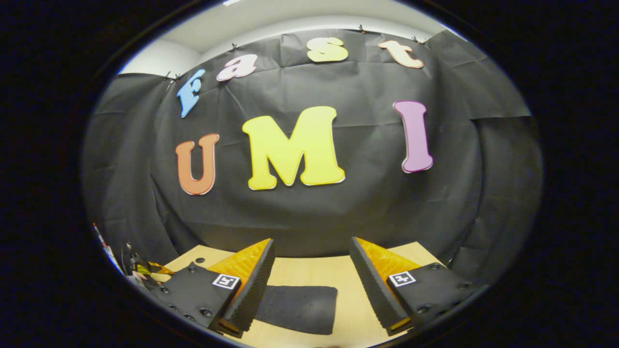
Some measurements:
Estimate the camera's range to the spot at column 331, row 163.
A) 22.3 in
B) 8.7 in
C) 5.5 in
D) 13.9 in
A
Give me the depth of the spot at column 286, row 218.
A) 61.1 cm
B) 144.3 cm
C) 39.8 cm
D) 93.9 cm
A
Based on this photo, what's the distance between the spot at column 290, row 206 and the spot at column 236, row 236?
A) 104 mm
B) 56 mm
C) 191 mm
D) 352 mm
D
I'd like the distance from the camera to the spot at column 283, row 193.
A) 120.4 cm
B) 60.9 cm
B
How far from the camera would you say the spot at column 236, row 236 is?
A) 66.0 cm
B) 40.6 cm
A
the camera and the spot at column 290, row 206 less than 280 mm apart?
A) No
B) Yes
A
